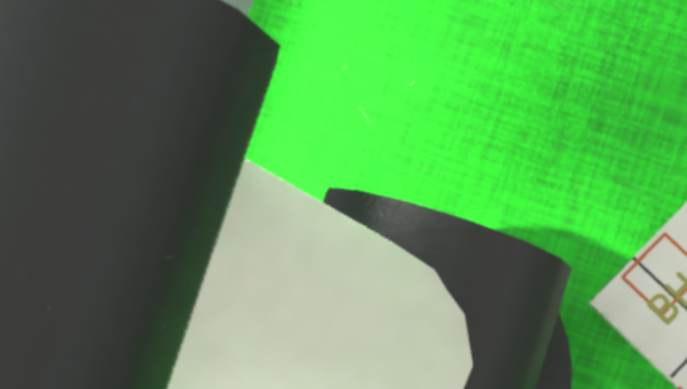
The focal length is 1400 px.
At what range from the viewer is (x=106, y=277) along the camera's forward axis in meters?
0.300

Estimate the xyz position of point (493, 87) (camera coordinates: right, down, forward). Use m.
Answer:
(0.076, -0.055, 0.712)

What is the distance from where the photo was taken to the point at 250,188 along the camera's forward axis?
15.16 inches

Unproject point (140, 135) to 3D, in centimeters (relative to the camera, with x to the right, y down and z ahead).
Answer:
(-4.3, -1.3, 30.1)

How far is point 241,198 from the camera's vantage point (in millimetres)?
373

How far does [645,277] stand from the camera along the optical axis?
0.673 metres

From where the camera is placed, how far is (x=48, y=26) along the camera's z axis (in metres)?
0.292

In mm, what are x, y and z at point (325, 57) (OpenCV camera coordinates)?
(-9, -71, 726)

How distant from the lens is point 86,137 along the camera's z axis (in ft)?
0.962

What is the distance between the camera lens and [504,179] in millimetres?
703

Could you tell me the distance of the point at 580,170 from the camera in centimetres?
69.8

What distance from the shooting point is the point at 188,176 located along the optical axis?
12.28 inches
